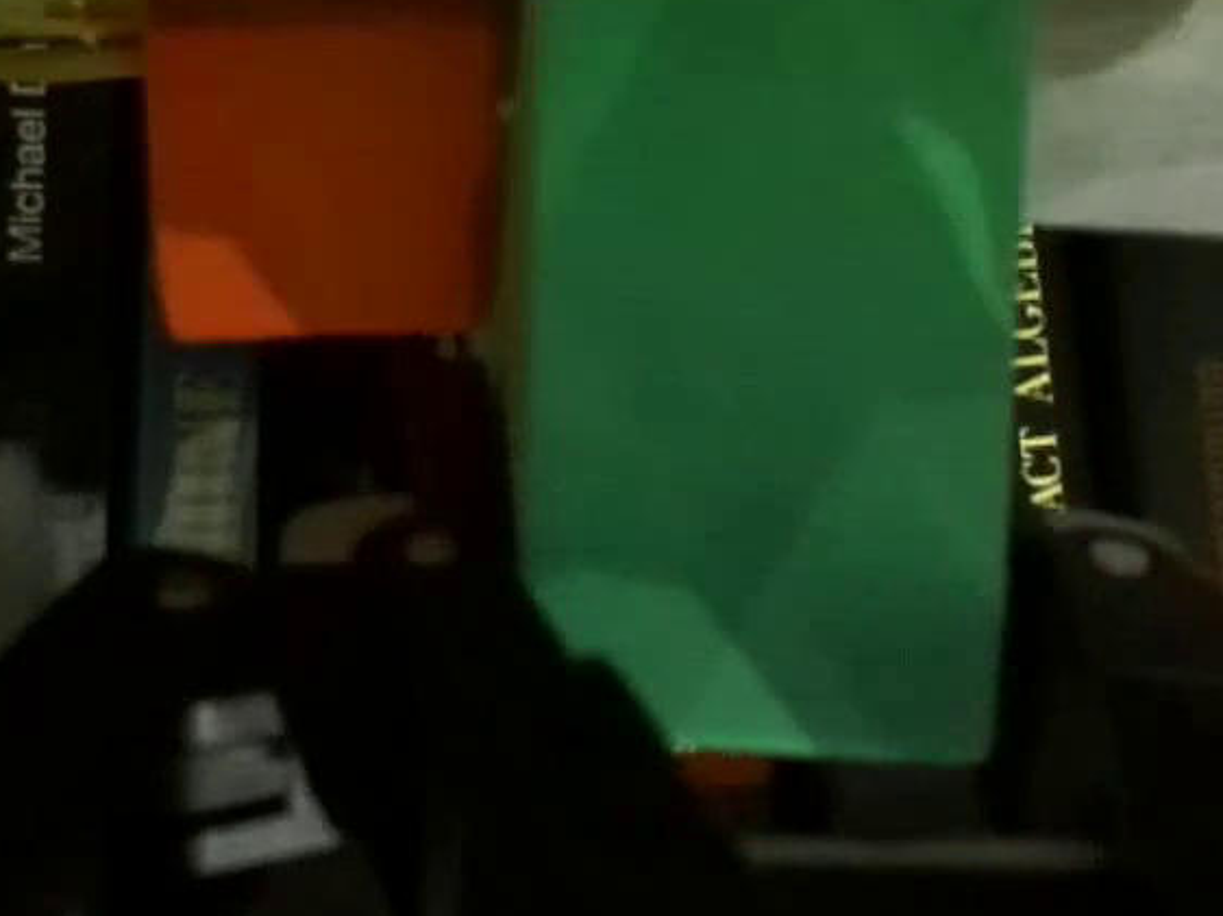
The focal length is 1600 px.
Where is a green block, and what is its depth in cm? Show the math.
Pixel: (773, 25)
Endpoints: (524, 283), (1009, 310)
Span in pixels = sqrt((1009 - 524)^2 + (310 - 283)^2) = 486 px
True span ≈ 3.9 cm
Distance from the camera = focal length * true span / span in pixels = 1600 * 3.9 / 486 = 12.8 cm
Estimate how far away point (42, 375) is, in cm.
26.1
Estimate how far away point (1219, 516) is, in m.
0.25
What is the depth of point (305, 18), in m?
0.16
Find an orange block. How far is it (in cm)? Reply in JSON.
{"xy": [318, 79], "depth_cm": 16.0}
